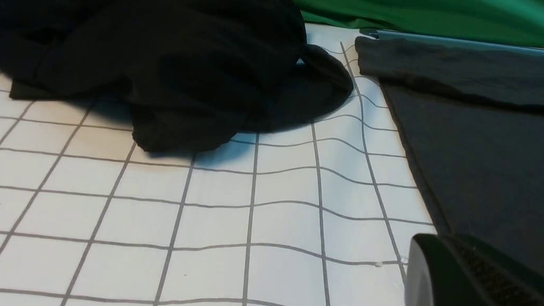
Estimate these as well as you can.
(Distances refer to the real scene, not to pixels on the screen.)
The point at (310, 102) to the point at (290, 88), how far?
2.2 centimeters

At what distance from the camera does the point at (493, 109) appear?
46.5 centimeters

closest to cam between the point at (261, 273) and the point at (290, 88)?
the point at (261, 273)

